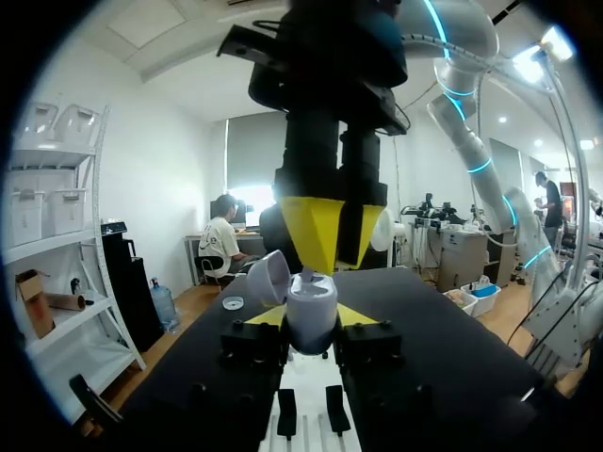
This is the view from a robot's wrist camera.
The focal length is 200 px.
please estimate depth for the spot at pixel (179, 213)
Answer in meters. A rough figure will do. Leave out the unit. 2.07
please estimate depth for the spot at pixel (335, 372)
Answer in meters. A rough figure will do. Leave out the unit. 0.25
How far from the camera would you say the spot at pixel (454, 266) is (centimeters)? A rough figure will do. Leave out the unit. 152
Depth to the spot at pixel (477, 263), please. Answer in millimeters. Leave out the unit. 1322
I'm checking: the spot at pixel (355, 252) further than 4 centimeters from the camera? Yes
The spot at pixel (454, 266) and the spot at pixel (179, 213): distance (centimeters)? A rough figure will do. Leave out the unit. 311
